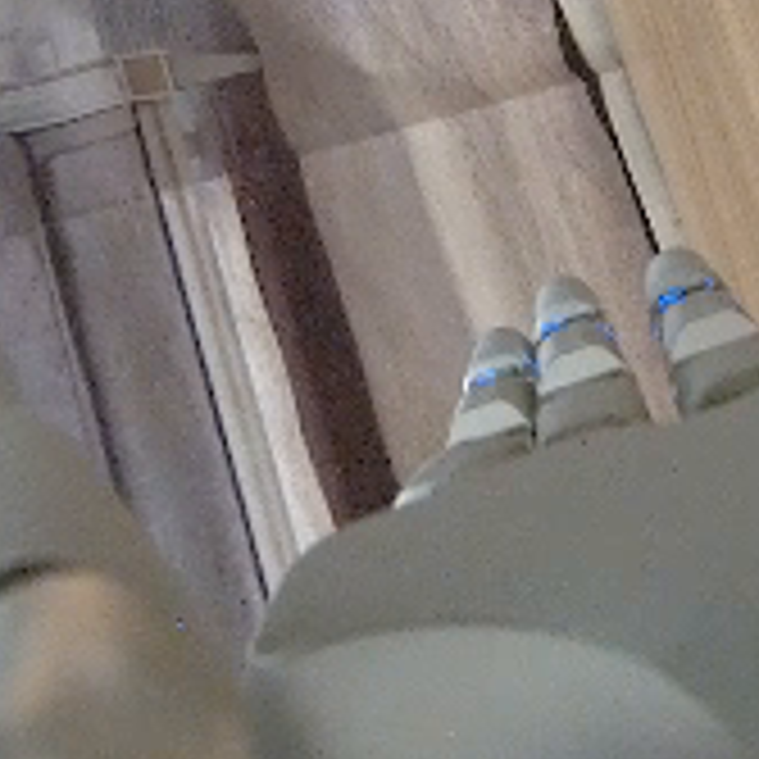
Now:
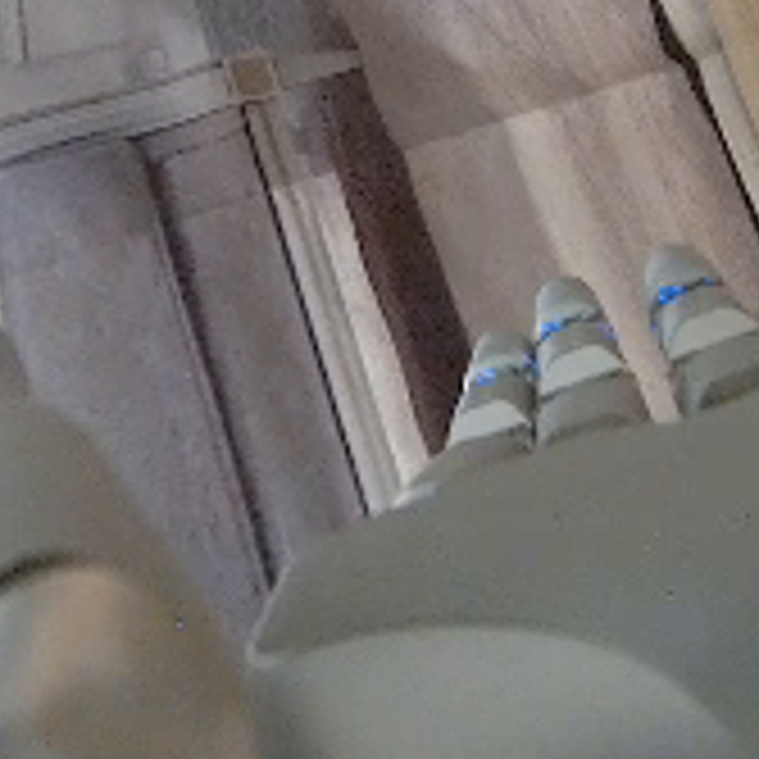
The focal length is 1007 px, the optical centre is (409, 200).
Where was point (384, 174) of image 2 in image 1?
[278, 181]
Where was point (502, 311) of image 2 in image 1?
[399, 322]
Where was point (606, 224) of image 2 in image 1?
[503, 238]
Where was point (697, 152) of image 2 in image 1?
[597, 168]
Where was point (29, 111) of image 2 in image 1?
out of view
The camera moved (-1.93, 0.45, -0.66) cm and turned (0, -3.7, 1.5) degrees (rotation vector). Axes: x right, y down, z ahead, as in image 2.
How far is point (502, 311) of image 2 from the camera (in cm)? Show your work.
Match in image 1: (399, 322)
Lens distortion: small, but non-square pixels can throw off triangulation
Depth by eye: about 48.0 cm
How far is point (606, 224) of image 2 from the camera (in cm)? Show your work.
Match in image 1: (503, 238)
Lens distortion: small
Without the rotation = (503, 238) rotated by (0, 3.7, -1.5) degrees = (570, 235)
Parallax in x = 570 - 606 = -36 px
Pixels from centre = 570 - 409 = 161 px
Depth = (focal length * move right - pixels from centre * move ahead) / parallax = (1007 * (-1.93) - 161 * (-0.66)) / (-36) = (-1943.51 - (-106.26)) / (-36) = -1837.25 / (-36) = 51.0 cm
